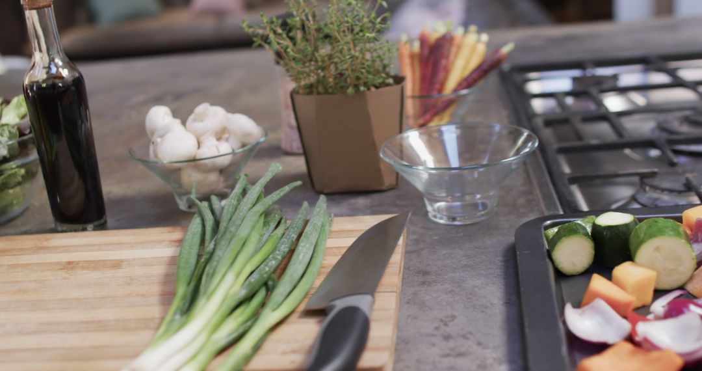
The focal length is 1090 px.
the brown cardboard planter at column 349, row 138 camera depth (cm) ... 110
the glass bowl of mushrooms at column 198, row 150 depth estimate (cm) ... 106
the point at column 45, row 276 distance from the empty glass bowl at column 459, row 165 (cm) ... 41
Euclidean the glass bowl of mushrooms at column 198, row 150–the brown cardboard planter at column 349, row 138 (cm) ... 15
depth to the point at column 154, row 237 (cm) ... 100
